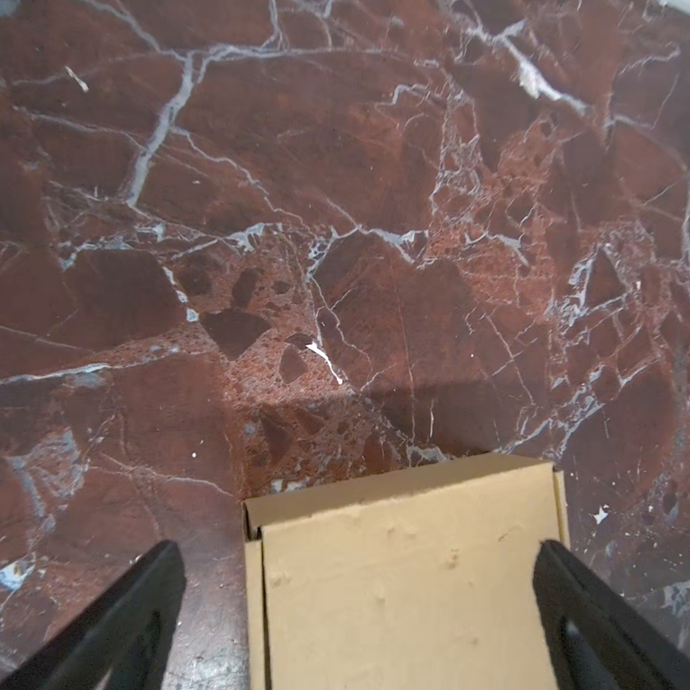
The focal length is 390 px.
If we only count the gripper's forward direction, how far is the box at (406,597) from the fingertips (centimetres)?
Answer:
Approximately 4.2 centimetres
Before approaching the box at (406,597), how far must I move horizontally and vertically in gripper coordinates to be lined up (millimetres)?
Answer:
21 millimetres right, 78 millimetres down
